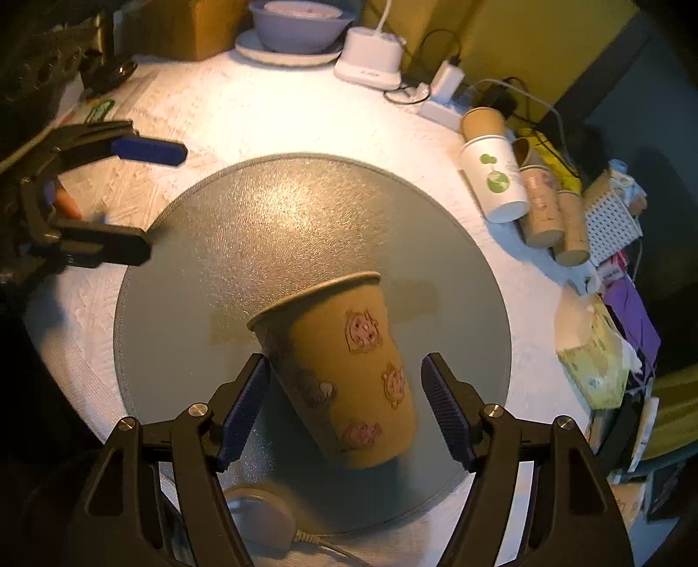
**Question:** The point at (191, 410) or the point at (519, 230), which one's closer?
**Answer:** The point at (191, 410) is closer.

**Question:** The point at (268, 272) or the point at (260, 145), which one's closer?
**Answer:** The point at (268, 272) is closer.

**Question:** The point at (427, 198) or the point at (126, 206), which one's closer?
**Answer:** The point at (126, 206) is closer.

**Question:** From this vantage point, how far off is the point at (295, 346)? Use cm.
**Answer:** Close to 11 cm.

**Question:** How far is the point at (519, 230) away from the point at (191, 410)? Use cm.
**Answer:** Around 35 cm.

